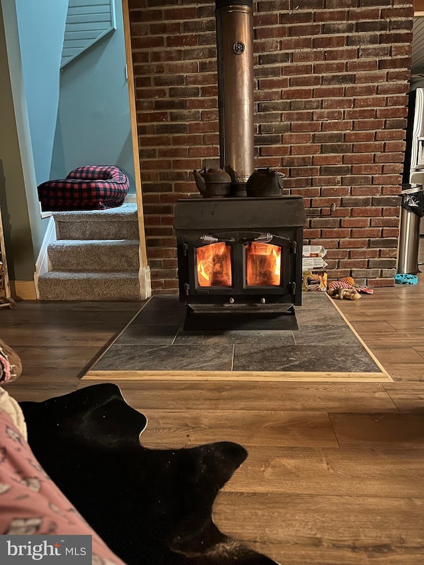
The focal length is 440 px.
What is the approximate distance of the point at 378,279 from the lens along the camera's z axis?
10.6 feet

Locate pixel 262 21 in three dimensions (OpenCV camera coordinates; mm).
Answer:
(329, -1693, 2848)

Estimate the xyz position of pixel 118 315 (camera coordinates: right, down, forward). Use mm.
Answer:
(-601, 214, 2836)

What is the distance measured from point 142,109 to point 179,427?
2.25m

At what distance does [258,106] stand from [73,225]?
174cm

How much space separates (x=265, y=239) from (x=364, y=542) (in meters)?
1.45

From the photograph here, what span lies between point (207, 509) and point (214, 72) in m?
2.64

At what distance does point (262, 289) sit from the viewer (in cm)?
229

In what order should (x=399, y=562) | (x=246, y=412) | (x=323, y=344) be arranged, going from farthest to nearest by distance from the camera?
(x=323, y=344), (x=246, y=412), (x=399, y=562)

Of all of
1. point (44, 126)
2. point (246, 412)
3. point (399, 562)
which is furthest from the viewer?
point (44, 126)

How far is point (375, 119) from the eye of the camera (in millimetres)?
2965

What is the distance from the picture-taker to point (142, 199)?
311cm

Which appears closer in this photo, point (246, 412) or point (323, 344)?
point (246, 412)

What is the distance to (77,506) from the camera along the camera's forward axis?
1176 millimetres

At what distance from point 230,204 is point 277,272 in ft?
1.41

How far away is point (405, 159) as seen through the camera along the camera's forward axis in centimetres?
558

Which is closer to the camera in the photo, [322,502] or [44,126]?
[322,502]

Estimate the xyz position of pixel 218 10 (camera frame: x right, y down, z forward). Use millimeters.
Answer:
(34, -1457, 2355)

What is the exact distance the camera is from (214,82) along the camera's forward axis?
292 cm

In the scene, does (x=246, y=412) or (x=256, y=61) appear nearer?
(x=246, y=412)

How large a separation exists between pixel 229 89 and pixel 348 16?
43.1 inches

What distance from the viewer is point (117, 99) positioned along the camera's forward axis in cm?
455

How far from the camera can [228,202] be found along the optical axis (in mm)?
2254
